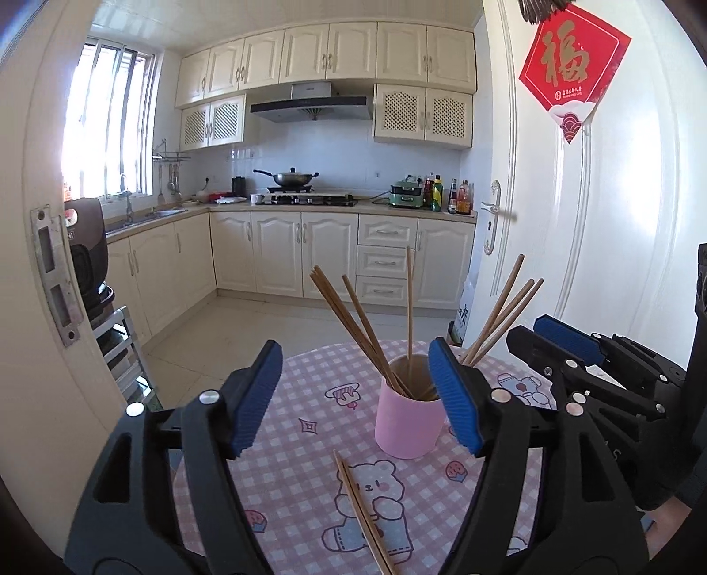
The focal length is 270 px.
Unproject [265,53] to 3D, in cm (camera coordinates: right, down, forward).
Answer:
(-72.0, -175.1, 156.7)

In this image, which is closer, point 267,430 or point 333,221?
point 267,430

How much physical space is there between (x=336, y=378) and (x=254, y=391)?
1.105 feet

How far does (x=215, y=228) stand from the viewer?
1.96 metres

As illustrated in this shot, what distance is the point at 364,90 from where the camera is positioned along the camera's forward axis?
1.82 metres

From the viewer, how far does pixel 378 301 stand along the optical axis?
2.02m

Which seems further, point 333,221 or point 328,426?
point 333,221

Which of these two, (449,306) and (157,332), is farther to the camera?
(449,306)

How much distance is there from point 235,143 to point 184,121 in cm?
64.4

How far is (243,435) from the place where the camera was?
0.235ft

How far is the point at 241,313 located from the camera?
192.2 cm

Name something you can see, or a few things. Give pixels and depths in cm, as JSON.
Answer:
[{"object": "checked tablecloth", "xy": [305, 447], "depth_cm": 27.6}, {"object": "pink cup", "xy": [409, 425], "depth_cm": 24.2}]

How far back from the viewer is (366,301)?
79.82 inches

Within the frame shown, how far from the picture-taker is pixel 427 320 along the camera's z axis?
6.285 feet

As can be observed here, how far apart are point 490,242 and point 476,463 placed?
72.9 cm

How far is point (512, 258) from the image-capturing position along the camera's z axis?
71.7 cm

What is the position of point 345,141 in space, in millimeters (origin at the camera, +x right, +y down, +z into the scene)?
(-89, -1111, 2130)

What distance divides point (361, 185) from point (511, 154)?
167.2 centimetres
